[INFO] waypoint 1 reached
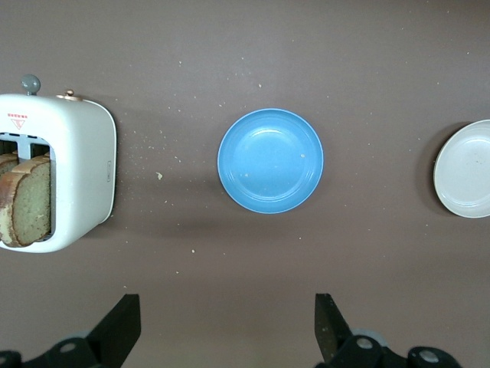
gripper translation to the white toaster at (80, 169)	23.1 centimeters to the left, then 6.4 centimeters up, then 26.8 centimeters forward
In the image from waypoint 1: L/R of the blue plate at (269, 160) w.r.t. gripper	right
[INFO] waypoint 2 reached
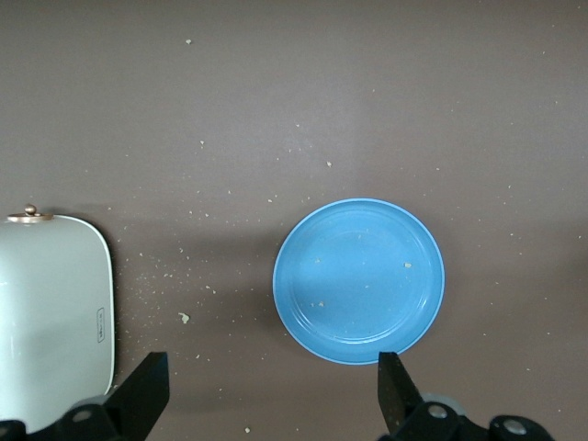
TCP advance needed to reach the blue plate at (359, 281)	26.4 centimeters
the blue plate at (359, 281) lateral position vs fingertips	8.5 centimeters to the right
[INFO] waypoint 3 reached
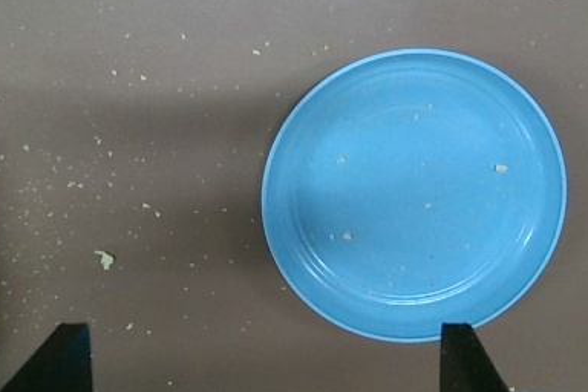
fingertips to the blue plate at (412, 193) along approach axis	23.9 centimeters
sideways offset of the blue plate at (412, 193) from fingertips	8.3 centimeters to the right
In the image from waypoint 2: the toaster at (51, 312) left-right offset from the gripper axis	20.5 centimeters to the left
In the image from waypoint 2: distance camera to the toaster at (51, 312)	31.0 centimeters
